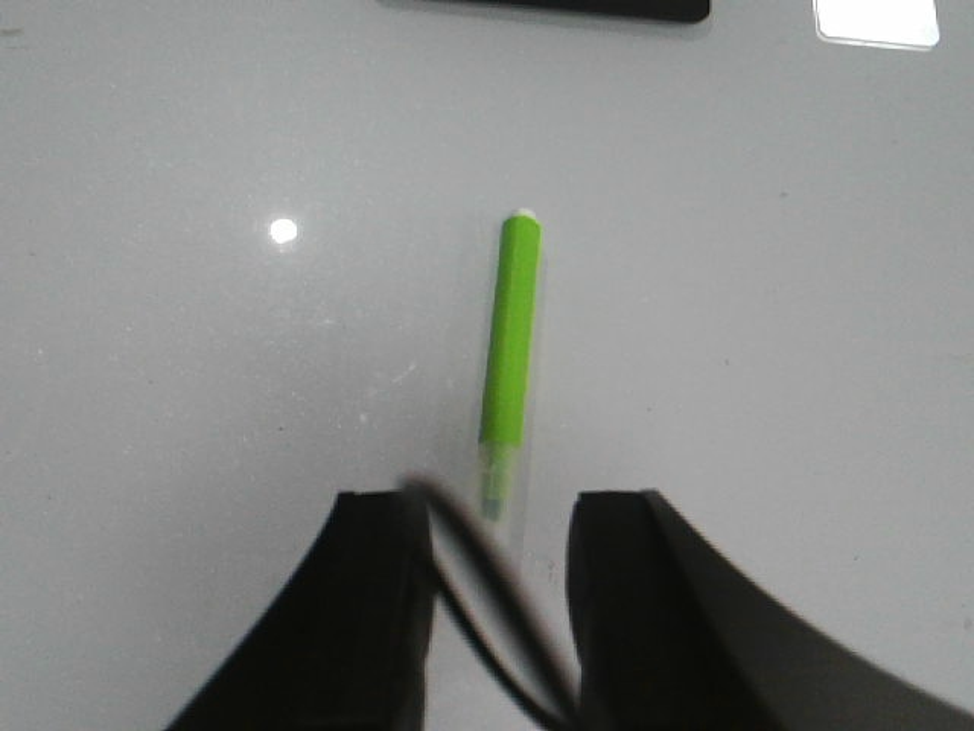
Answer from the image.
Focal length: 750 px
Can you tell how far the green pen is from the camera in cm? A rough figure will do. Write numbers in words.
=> twenty-eight centimetres
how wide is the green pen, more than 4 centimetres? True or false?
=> false
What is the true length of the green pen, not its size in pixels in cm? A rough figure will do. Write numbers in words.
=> twelve centimetres
